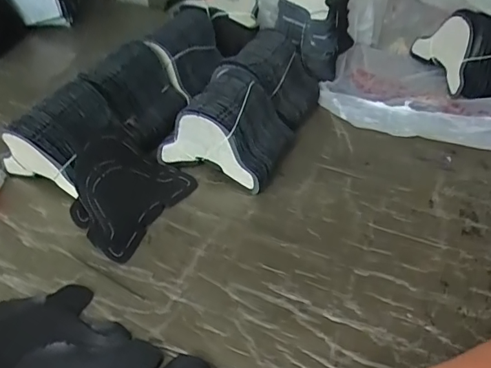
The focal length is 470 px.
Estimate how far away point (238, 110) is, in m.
0.530
